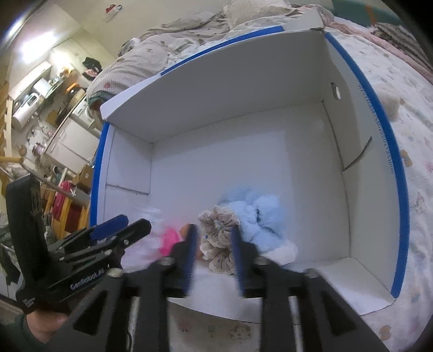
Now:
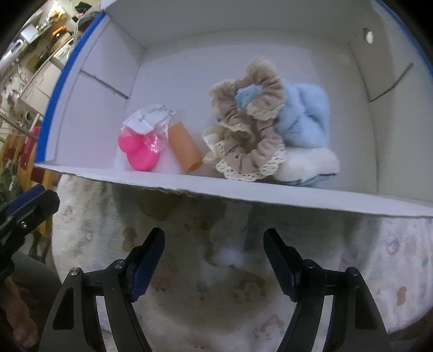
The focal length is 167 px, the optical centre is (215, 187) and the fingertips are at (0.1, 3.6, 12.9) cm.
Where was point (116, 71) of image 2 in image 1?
[134, 175]
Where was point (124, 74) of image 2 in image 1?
[140, 175]
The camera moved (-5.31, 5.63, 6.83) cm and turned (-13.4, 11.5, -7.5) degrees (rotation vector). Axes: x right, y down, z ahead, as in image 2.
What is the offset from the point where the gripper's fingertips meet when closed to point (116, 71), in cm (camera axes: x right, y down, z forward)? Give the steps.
Match in image 1: (134, 175)
Lens distortion: too large to triangulate
Depth by eye ≈ 15.7 cm
Right of the camera ≈ -13.5 cm
Down from the camera ≈ -15.9 cm
From the fingertips = (right, down, depth) - fingertips = (-13.5, -15.9, 15.7) - (0.1, 3.6, 12.9) = (-13.6, -19.5, 2.8) cm
Is that point where the fingertips would close? no
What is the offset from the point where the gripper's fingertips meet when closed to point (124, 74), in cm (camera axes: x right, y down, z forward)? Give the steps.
Match in image 1: (140, 175)
Lens distortion: too large to triangulate
Depth by eye ≈ 17.3 cm
Right of the camera ≈ -13.0 cm
Down from the camera ≈ -16.3 cm
From the fingertips = (right, down, depth) - fingertips = (-13.0, -16.3, 17.3) - (0.1, 3.6, 12.9) = (-13.1, -19.9, 4.4) cm
Is that point where the fingertips would close? no
